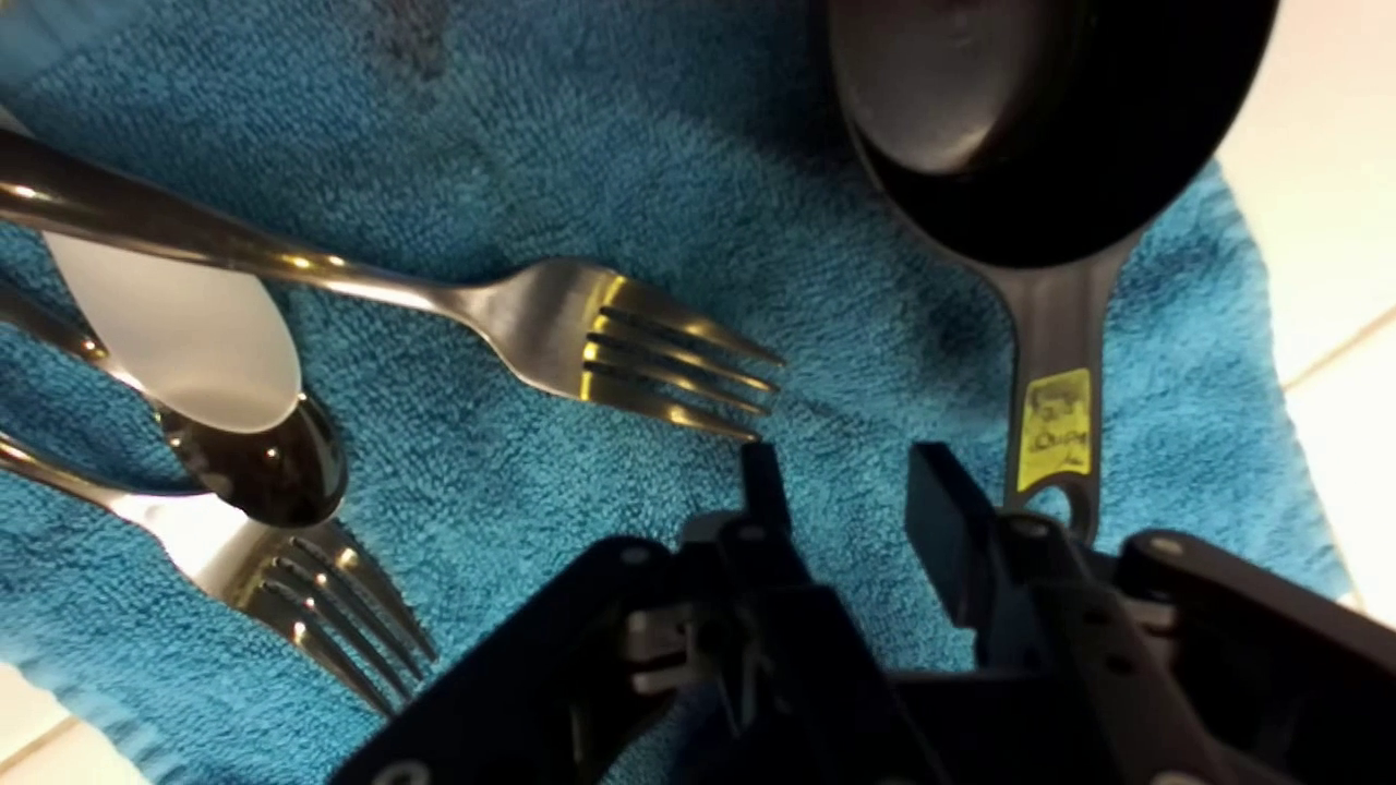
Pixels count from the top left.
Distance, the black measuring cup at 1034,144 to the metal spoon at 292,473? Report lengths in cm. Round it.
17 cm
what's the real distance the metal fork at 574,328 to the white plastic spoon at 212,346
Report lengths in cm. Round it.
7 cm
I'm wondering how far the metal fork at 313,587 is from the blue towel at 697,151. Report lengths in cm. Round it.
13 cm
